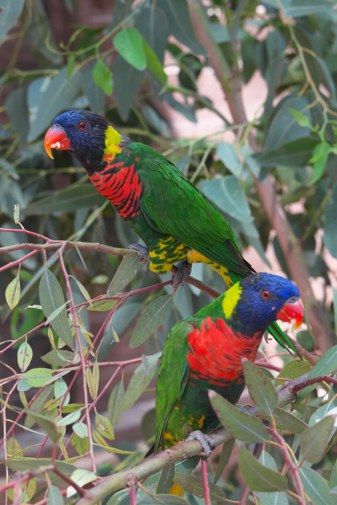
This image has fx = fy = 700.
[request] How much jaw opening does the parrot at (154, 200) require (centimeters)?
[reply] approx. 7.2 cm
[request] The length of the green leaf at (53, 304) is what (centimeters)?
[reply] approx. 5.3 cm
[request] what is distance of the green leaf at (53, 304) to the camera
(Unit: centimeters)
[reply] approx. 45.3 cm
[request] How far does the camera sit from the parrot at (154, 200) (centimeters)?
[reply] approx. 56.0 cm
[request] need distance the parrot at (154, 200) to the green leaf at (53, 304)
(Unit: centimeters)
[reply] approx. 14.5 cm
